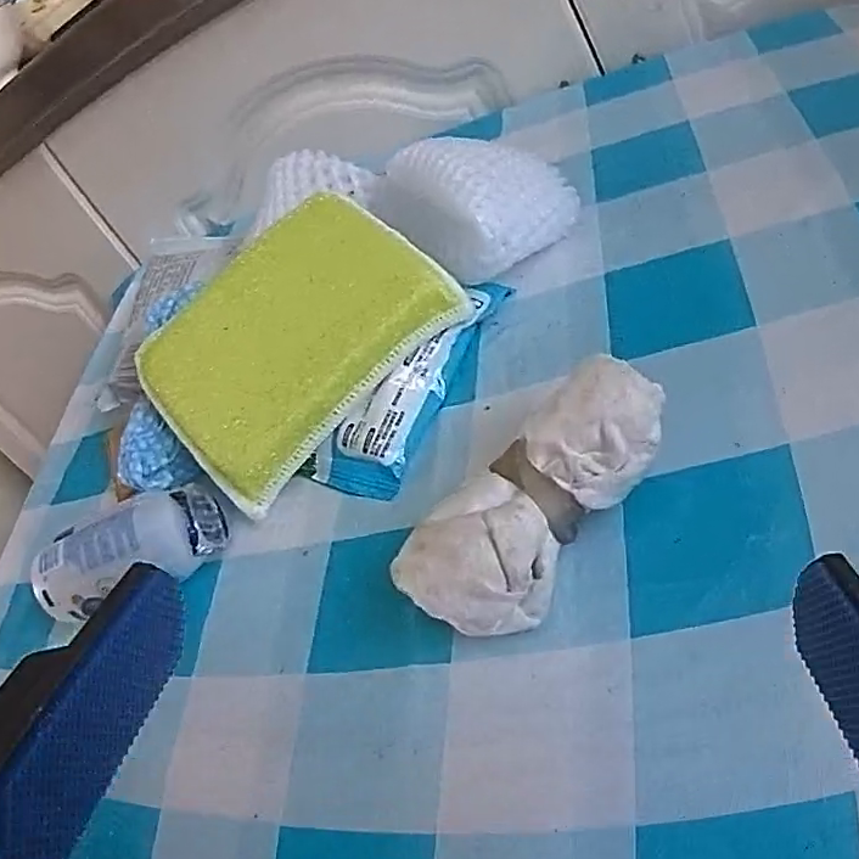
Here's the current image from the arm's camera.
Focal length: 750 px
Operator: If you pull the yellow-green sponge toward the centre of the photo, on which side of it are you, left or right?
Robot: Right
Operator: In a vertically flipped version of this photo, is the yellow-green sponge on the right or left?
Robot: Left
